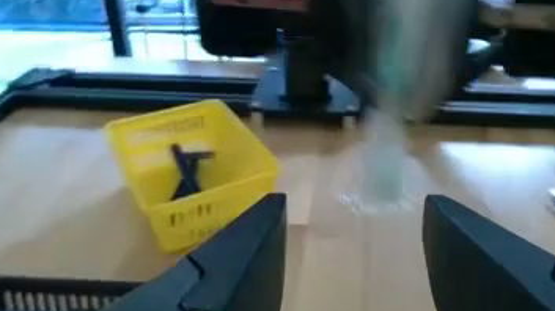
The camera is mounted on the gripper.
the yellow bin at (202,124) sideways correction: 5 in to the left.
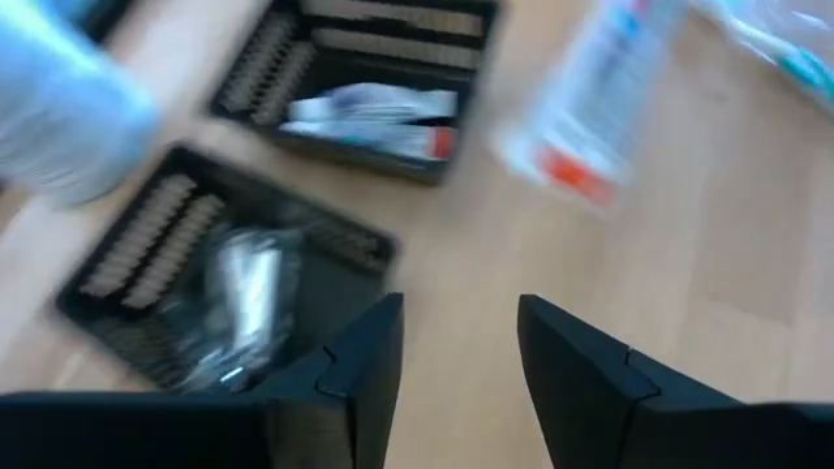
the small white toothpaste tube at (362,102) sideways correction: 2 in to the left.
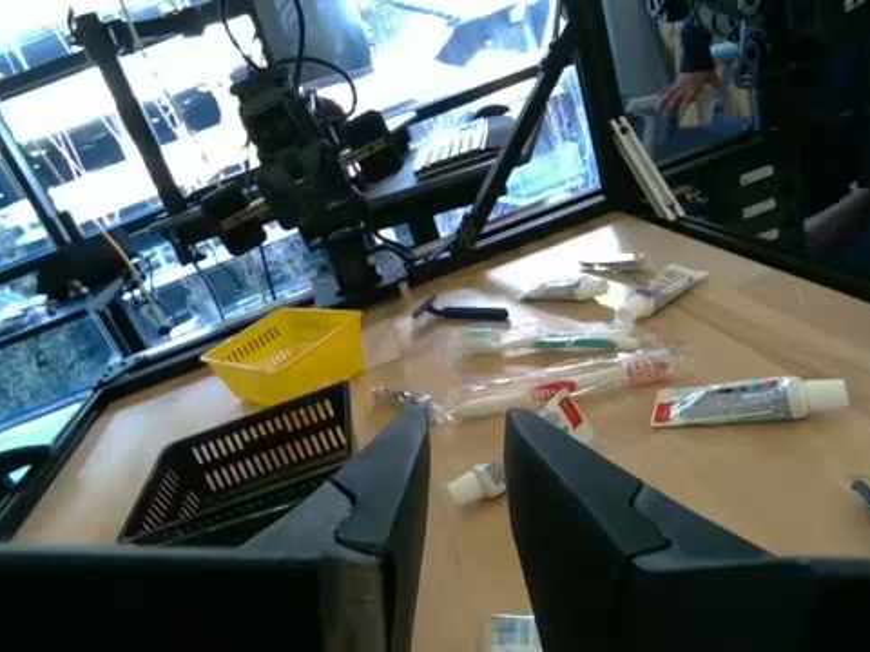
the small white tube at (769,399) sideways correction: 8 in to the right.
